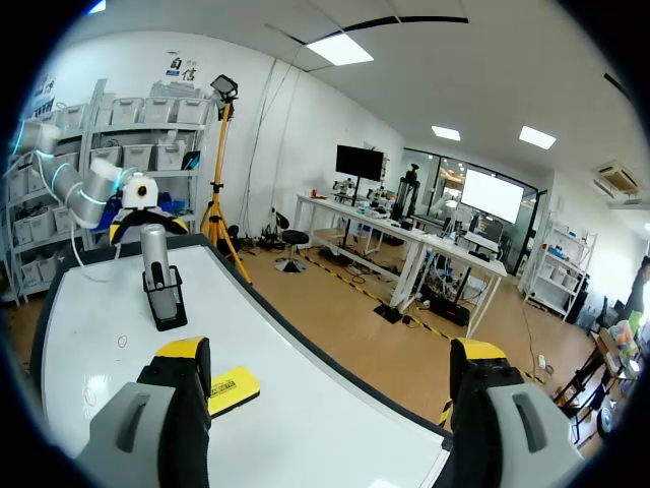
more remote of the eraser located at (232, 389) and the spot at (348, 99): The spot at (348, 99)
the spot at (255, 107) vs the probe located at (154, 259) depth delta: 1.9 metres
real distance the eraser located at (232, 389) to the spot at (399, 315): 1.8 metres
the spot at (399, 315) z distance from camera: 1.8 metres
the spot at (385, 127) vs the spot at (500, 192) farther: The spot at (385, 127)
